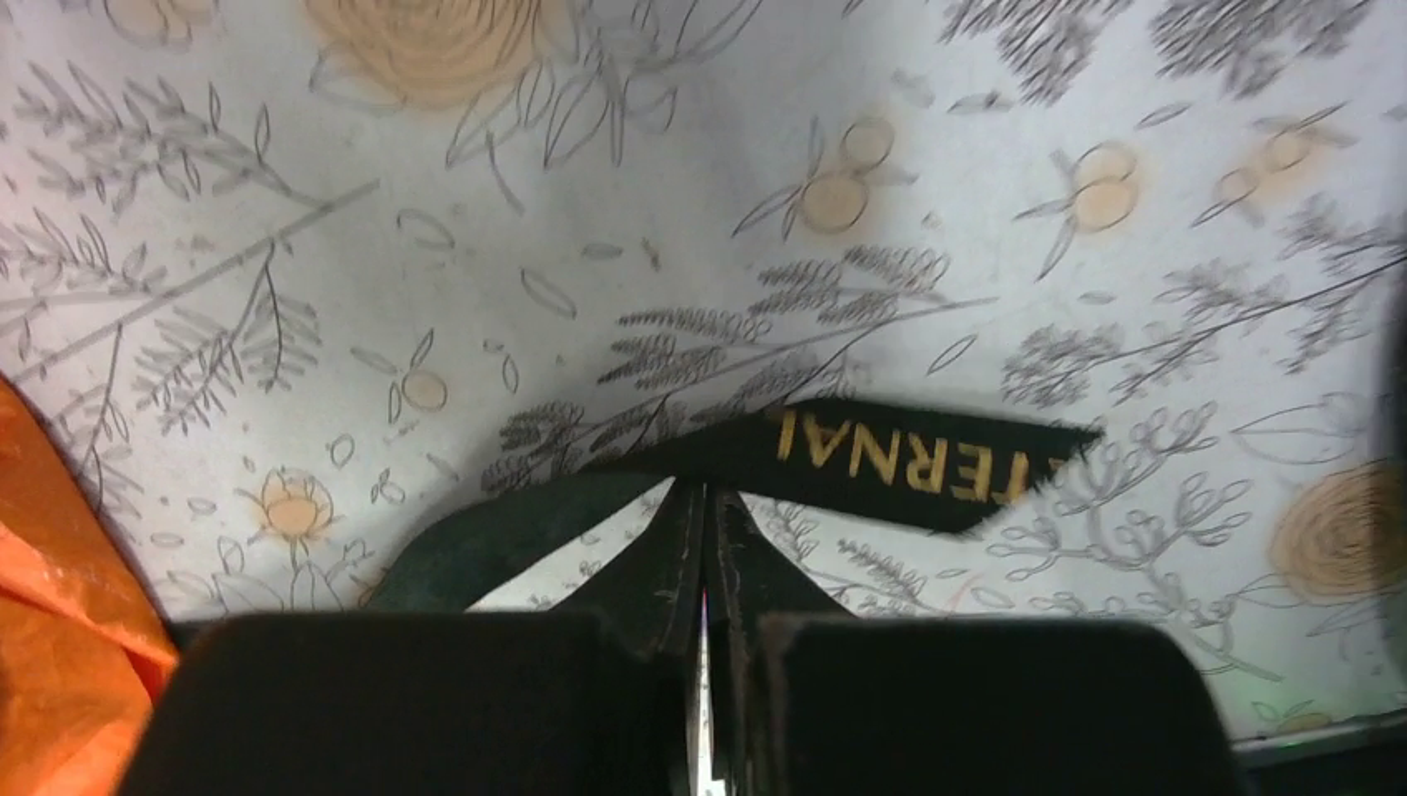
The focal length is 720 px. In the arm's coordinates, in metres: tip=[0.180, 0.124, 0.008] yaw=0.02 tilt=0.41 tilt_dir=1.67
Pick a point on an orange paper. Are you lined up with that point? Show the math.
Orange paper: pixel (85, 645)
Spot straight below the gripper: (707, 477)
Error right in the image ≈ -0.153 m
Error up in the image ≈ -0.045 m
Image right, in the arm's axes = (cos(yaw), sin(yaw)) = (cos(0.02), sin(0.02)) = (1.000, 0.020)
Image up, in the arm's axes = (-sin(yaw), cos(yaw)) = (-0.020, 1.000)
Move = error right × image right + error up × image up = -0.153 × (1.000, 0.020) + (-0.045) × (-0.020, 1.000) = (-0.152, -0.048) m
Target = tip + move = (0.180, 0.124) + (-0.152, -0.048) = (0.028, 0.076) m
Length of the move = √((-0.152)² + (-0.048)²) = 0.159 m
Lined up (within 0.02 m)? 0.159 ≥ 0.02, so no
